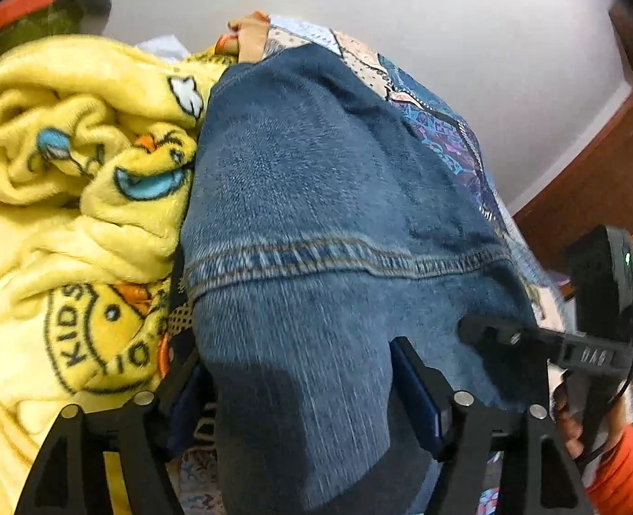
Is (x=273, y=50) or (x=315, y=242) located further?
(x=273, y=50)

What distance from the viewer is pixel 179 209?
0.527 feet

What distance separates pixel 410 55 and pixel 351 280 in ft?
4.701

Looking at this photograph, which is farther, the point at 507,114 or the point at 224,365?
the point at 507,114

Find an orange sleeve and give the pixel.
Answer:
(622, 468)

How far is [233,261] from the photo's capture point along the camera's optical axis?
8.8cm

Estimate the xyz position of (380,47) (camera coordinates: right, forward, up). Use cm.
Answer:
(30.6, 100.9, 97.6)

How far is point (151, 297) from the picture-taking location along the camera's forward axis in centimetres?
14.8

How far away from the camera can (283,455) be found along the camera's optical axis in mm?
69

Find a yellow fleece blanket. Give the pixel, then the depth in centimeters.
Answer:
[74, 158], 12.0 centimeters

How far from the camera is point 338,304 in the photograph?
0.090 meters

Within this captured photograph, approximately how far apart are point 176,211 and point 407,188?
0.143 m

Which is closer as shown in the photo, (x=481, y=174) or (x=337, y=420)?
(x=337, y=420)

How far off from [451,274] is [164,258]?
0.176 meters

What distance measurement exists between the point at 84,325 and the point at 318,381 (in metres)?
0.130

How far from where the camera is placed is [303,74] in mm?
148

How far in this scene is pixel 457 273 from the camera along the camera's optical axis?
0.163 metres

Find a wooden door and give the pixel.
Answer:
(598, 181)

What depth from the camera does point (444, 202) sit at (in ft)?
0.557

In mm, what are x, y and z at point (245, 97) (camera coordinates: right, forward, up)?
(-40, 140, 93)
